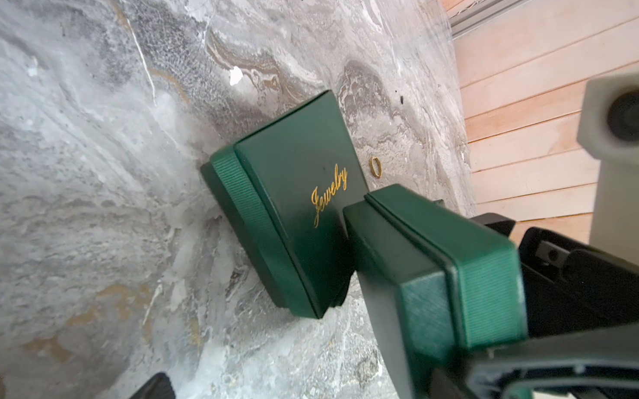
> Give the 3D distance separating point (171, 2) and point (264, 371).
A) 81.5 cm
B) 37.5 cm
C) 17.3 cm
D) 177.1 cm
C
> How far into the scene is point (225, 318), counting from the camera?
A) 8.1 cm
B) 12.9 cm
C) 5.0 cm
B
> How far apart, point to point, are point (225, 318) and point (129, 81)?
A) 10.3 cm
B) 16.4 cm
A
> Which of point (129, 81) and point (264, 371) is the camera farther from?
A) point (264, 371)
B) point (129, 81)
A
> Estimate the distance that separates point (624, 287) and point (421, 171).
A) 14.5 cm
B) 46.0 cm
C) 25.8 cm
C
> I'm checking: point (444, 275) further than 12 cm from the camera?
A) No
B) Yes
A
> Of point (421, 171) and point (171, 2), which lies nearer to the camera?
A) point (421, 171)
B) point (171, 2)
B
